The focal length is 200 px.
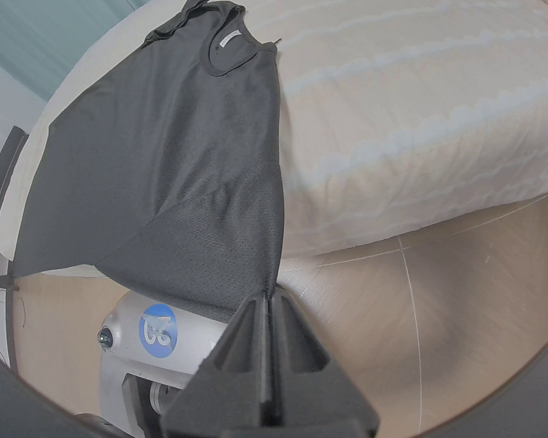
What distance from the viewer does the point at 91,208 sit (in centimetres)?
18.9

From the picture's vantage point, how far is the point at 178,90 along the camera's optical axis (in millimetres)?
184

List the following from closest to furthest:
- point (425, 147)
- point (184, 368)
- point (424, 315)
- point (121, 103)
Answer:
point (425, 147), point (121, 103), point (184, 368), point (424, 315)

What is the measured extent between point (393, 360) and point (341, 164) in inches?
20.54

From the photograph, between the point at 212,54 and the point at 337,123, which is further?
the point at 212,54

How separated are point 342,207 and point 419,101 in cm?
10.5

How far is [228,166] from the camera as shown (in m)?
0.143

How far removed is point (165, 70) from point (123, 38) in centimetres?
60.1

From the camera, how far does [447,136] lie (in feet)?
0.379

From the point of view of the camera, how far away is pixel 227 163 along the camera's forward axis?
0.144m

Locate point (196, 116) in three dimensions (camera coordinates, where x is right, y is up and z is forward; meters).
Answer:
(-0.073, 0.095, 0.169)

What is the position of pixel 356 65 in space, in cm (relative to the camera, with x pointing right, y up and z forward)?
(7.2, 12.7, 13.8)

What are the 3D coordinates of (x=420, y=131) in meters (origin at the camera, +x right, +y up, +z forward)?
(0.105, 0.058, 0.119)

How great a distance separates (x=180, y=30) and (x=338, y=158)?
378 mm

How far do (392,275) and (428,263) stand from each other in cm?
9.5

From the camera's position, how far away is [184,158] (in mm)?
159

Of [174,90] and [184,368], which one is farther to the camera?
[184,368]

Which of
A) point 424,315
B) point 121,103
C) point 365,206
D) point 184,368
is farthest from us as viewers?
point 424,315

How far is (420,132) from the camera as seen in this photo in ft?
0.392

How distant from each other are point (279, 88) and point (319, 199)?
0.100 meters

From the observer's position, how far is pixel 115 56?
36.4 centimetres

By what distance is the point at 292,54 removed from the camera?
16.2 centimetres

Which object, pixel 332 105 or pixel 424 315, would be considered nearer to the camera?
pixel 332 105
